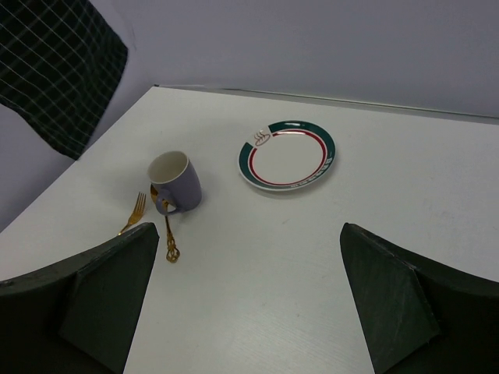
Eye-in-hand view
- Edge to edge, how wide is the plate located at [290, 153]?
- 19.4 cm
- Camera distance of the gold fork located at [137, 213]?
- 63.4 cm
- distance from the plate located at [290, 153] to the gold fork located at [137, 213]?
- 34.2 cm
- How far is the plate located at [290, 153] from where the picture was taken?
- 64.8 cm
